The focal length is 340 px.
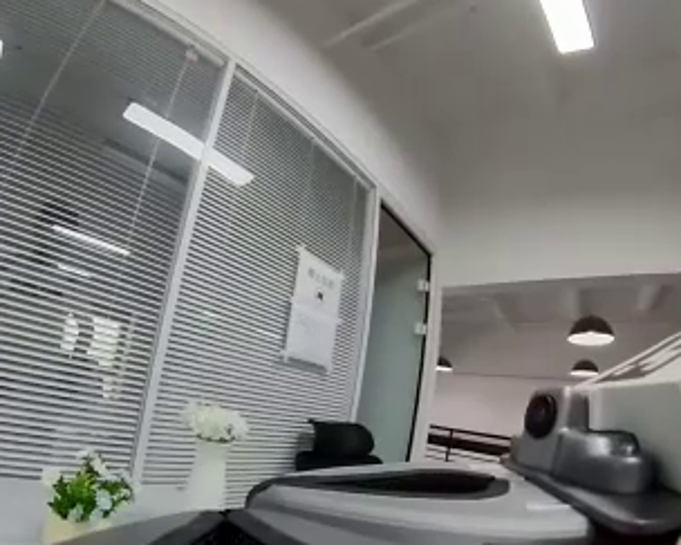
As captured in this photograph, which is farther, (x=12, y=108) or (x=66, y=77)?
(x=66, y=77)

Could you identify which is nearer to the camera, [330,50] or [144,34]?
[144,34]

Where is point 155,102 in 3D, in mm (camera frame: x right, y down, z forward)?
(-611, -645, 1056)

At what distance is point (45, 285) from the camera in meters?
0.664

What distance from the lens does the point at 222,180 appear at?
1.242m

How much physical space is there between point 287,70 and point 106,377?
172.1 cm

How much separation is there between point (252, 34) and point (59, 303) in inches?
62.29

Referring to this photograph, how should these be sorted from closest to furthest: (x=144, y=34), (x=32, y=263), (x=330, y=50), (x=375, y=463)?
1. (x=32, y=263)
2. (x=144, y=34)
3. (x=375, y=463)
4. (x=330, y=50)

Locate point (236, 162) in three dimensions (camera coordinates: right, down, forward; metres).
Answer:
(-0.397, -0.455, 1.319)

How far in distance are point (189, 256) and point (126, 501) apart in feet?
2.637

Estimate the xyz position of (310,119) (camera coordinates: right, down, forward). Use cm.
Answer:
(-12.6, -79.1, 174.7)

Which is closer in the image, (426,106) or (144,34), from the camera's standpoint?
(144,34)

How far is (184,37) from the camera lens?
4.004 ft

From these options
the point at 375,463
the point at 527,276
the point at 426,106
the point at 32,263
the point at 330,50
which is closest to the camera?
the point at 32,263

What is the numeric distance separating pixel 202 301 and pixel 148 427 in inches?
18.00

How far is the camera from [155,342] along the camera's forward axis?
0.898 meters

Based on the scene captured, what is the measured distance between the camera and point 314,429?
4.260 ft

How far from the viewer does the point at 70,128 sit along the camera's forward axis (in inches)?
31.04

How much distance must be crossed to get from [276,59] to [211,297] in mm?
1328

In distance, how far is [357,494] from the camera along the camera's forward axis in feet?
0.300

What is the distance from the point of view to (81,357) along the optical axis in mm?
707

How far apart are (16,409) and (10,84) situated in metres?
0.960

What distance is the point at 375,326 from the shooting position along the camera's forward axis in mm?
2282
